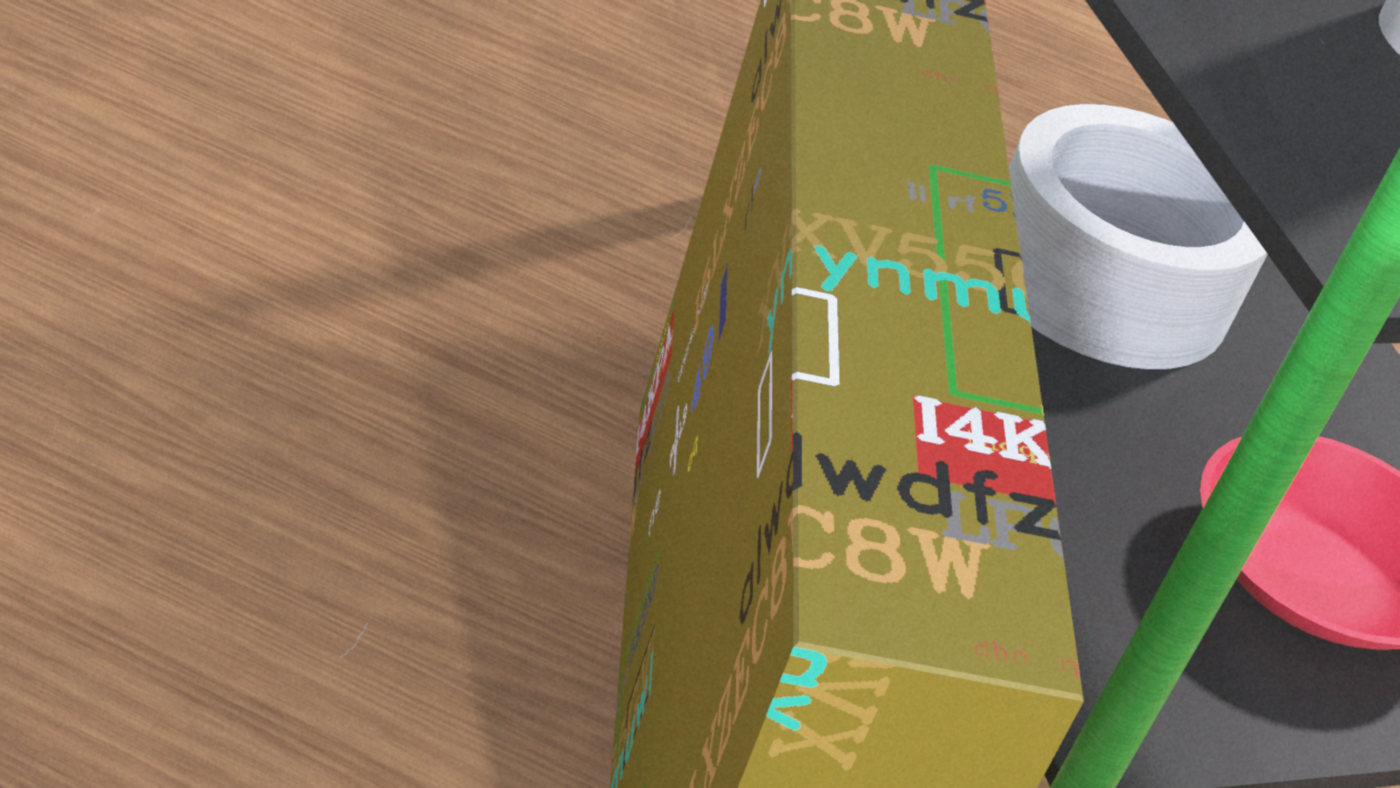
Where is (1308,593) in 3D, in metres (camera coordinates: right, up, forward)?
(0.203, -0.067, 0.713)

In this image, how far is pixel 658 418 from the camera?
0.66 metres

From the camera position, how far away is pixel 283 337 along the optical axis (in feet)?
2.32

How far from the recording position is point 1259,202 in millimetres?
537

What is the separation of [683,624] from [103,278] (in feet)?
0.94

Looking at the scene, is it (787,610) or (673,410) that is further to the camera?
(673,410)

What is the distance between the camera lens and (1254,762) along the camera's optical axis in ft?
2.15

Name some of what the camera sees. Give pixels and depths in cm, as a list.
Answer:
- bowl [1329, 547]: 73.4 cm

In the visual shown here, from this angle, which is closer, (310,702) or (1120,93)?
(310,702)

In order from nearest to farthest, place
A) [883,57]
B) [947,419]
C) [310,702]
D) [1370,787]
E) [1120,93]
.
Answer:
[947,419] → [883,57] → [310,702] → [1370,787] → [1120,93]

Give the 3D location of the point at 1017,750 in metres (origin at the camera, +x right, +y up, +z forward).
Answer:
(0.059, -0.067, 0.398)

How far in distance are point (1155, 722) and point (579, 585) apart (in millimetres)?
182

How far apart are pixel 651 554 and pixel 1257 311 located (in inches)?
13.22

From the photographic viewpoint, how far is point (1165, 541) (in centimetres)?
72.2

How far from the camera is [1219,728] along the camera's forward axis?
661 mm

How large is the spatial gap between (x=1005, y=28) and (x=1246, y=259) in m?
0.25

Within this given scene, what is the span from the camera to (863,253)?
1.563ft

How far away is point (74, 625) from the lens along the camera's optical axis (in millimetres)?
598
